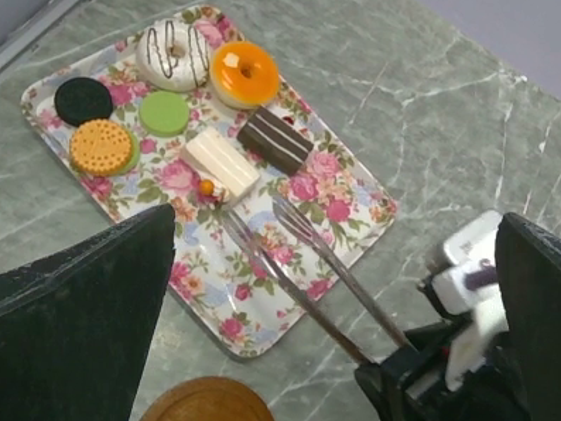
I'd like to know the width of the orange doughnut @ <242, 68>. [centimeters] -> The orange doughnut @ <242, 68>: about 6.5 cm.
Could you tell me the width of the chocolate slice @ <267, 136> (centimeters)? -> It measures about 4.0 cm.
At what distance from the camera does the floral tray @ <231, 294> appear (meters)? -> The depth is 0.466 m.
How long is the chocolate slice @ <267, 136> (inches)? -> Estimated 2.5 in.
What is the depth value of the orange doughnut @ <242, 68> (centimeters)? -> Roughly 52.7 cm from the viewpoint.
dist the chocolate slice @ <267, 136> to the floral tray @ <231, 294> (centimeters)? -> About 14.5 cm apart.
